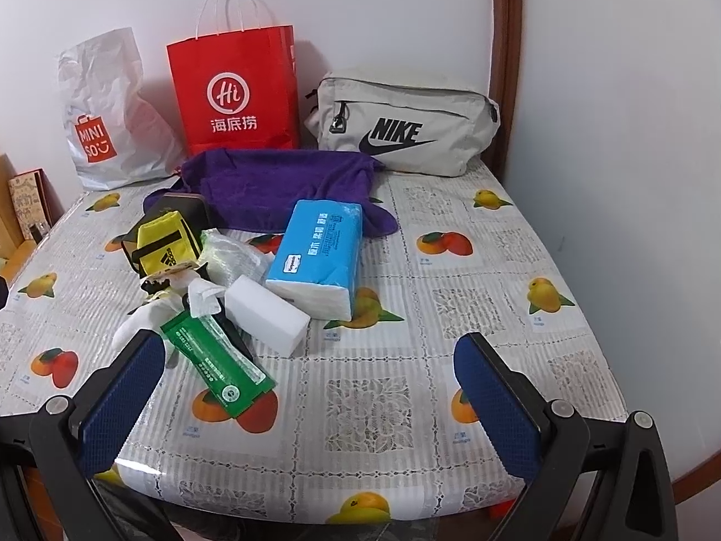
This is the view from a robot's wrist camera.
Should a planner that only sees the right half of the picture be able to grasp the red paper bag @ column 233, row 80? no
If this shot were printed on clear film and looked at from the back, would the grey Nike pouch appear on the left or right of the white foam block @ column 254, row 309? left
Scanning the photo bottom row first and moving up, which gets encountered earlier, the white foam block @ column 254, row 309 or the grey Nike pouch? the white foam block
For a narrow frame that holds only half the photo, left or right, which half should go in so the red paper bag @ column 233, row 80 is excluded? right
